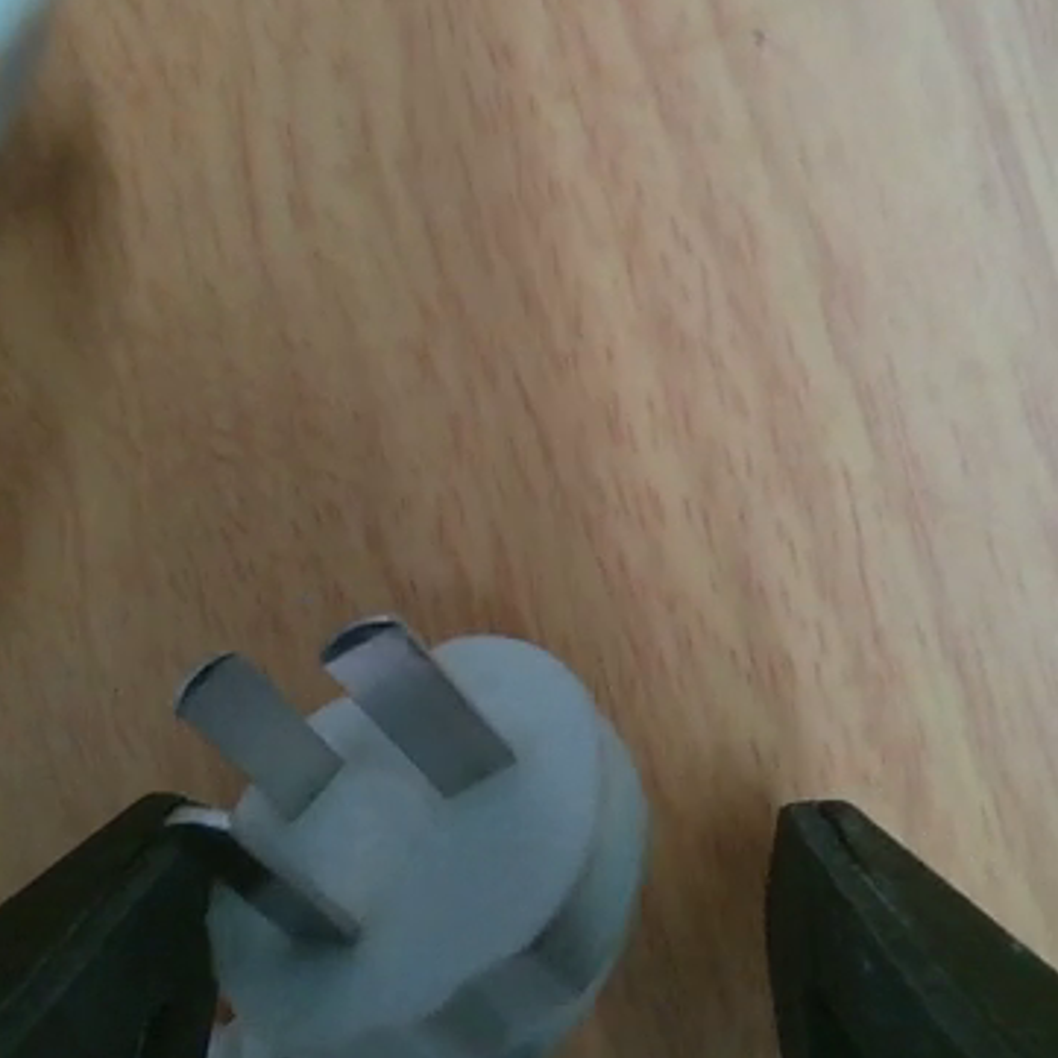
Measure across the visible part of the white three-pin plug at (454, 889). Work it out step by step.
True span ~ 3.3 cm
Endpoints: (211, 896), (636, 885)
Apparent span = sqrt((636 - 211)**2 + (896 - 885)**2) = 425 px
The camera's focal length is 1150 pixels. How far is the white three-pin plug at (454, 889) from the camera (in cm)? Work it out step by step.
Distance from the camera = focal length * true span / apparent span = 1150 * 3.3 / 425 = 8.9 cm
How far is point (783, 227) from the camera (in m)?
0.104
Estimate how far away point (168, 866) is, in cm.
8.4
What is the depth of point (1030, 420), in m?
0.101
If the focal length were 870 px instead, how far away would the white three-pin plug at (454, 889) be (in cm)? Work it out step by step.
Distance from the camera = focal length * true span / apparent span = 870 * 3.3 / 425 = 6.8 cm
